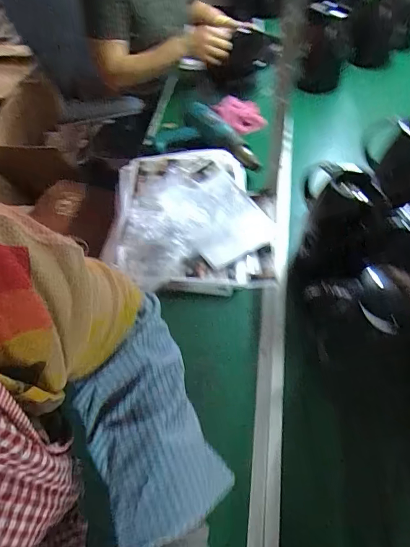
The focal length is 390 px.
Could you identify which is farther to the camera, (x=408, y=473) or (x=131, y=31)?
(x=131, y=31)

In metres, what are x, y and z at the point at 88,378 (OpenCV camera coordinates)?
(-0.106, 0.096, 0.351)

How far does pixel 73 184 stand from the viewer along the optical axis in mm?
1390

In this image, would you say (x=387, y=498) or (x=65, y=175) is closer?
(x=387, y=498)

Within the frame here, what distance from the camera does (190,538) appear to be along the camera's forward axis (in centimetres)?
29.4

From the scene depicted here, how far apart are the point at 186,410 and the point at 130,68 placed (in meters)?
0.974

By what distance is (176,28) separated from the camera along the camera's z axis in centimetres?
102.7

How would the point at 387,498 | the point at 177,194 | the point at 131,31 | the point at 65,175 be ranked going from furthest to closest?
the point at 65,175
the point at 131,31
the point at 177,194
the point at 387,498

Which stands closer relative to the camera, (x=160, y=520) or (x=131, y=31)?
(x=160, y=520)

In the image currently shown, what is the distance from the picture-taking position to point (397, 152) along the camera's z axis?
29.87 inches

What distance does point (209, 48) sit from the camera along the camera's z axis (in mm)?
1043

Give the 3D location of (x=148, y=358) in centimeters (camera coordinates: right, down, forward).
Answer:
(-5.2, 7.9, 35.7)

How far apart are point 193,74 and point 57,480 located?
4.124ft

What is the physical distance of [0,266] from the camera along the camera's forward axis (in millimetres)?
232

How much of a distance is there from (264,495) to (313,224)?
45.5 cm

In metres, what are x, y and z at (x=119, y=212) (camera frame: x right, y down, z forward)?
(-0.163, -0.117, 0.738)

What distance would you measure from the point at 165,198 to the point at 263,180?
24.5cm

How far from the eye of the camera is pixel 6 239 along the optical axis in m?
0.241

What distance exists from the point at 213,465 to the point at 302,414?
0.935 feet

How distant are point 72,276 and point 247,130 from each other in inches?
32.64

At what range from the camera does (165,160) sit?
0.884 meters

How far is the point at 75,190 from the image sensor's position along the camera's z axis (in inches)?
53.94

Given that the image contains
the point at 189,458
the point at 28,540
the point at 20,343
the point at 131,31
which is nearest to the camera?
the point at 20,343
